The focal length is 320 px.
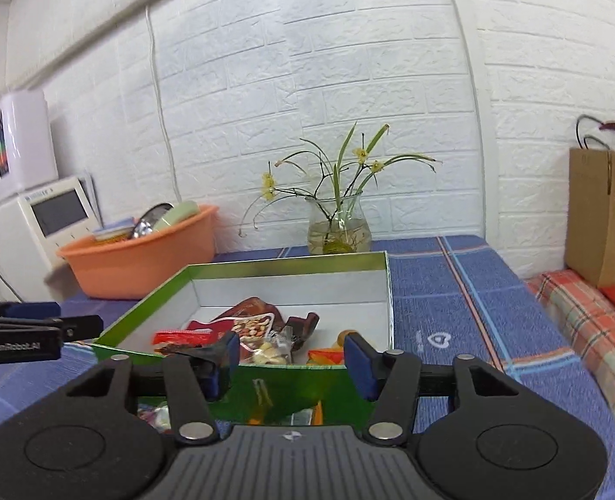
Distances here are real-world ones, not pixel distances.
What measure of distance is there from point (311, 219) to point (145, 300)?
30.9 centimetres

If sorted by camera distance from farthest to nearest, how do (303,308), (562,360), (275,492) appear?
(303,308)
(562,360)
(275,492)

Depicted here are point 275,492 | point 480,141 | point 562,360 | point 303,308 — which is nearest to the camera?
point 275,492

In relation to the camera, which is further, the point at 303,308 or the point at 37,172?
the point at 37,172

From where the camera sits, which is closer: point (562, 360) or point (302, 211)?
point (562, 360)

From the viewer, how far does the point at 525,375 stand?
0.228 metres

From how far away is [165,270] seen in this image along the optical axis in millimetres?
507

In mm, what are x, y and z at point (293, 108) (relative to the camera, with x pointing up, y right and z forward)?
(281, -26, 598)

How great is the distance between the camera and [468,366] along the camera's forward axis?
0.260 ft

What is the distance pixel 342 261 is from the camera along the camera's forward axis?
15.63 inches

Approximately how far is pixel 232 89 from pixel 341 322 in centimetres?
52.1

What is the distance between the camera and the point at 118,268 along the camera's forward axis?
486 millimetres

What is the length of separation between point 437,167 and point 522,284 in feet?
0.961

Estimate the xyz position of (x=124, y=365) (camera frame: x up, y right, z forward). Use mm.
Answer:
(-32, -51, 76)

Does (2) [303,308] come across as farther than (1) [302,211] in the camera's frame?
No

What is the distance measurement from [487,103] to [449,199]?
210mm

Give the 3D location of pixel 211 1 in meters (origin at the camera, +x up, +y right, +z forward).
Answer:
(0.557, -0.206, 0.538)

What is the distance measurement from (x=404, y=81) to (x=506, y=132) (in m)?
0.225

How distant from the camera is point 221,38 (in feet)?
1.868

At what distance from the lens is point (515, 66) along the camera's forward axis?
46.2 cm

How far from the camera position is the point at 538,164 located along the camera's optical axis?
517 mm

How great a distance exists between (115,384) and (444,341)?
31.5cm

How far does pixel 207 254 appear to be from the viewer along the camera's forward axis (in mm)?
623
